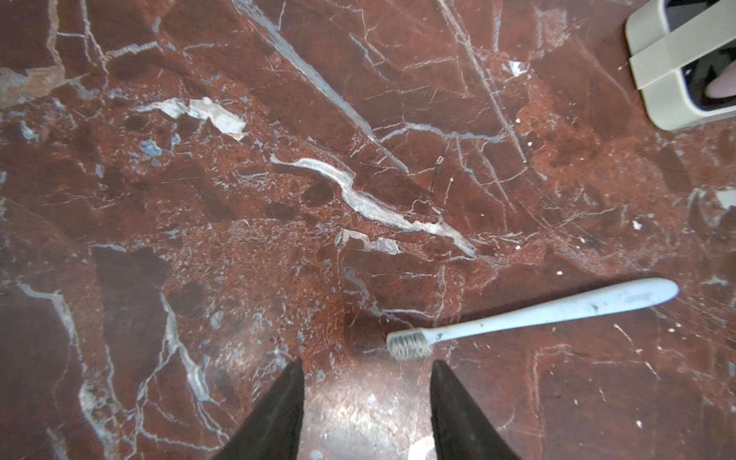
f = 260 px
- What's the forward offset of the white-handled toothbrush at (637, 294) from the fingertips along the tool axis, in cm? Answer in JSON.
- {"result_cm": 6.0}
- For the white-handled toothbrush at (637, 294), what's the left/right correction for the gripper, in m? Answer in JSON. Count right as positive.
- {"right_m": 0.165}
